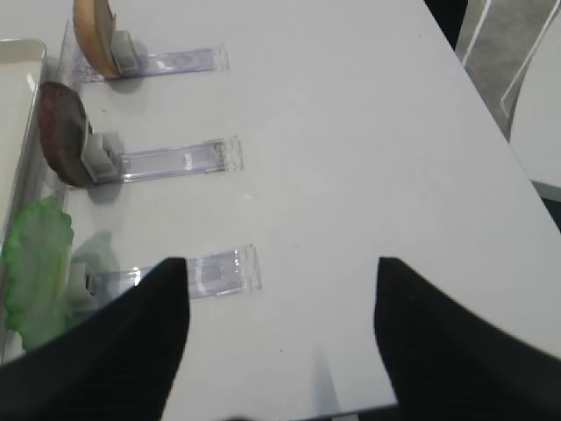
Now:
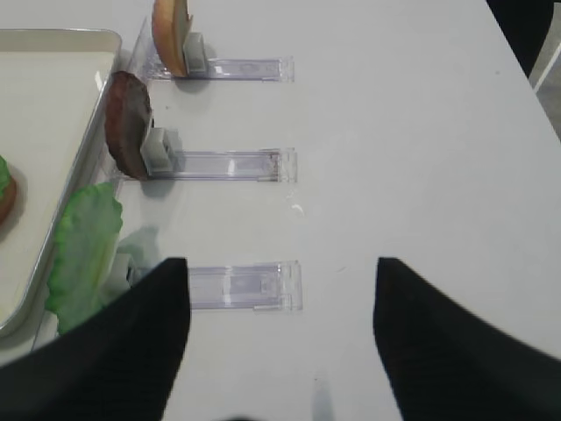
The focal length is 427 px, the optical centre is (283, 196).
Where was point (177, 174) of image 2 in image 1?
[123, 176]
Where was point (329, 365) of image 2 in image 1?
[292, 335]
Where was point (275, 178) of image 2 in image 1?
[222, 168]
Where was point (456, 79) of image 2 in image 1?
[382, 50]
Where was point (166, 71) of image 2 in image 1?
[97, 74]
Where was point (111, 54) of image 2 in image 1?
[37, 63]
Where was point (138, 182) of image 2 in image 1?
[85, 190]
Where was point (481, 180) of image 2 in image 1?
[414, 144]
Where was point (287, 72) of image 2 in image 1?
[221, 60]
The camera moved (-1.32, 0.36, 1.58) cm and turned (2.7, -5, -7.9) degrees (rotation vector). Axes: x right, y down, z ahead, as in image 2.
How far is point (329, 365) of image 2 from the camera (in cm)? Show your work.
Same point in image 1: (292, 335)
Lens distortion: small
With the camera's turn undone = (292, 335) rotated by (-2.7, 5, 7.9) degrees = (309, 361)
Disparity in x = 309 - 329 = -20 px
Pixels from centre = 309 - 283 = 26 px
Depth = (focal length · move right - pixels from centre · move ahead) / disparity = (427 · (-1.32) - 26 · 1.58) / (-20) = (-563.64 - 41.08) / (-20) = -604.72 / (-20) = 30.2 cm
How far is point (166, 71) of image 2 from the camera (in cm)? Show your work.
Same point in image 1: (97, 74)
Lens distortion: small
With the camera's turn undone = (97, 74) rotated by (-2.7, 5, 7.9) degrees = (158, 78)
Disparity in x = 158 - 166 = -8 px, too small to triangulate
Estimated depth ≈ 49.6 cm
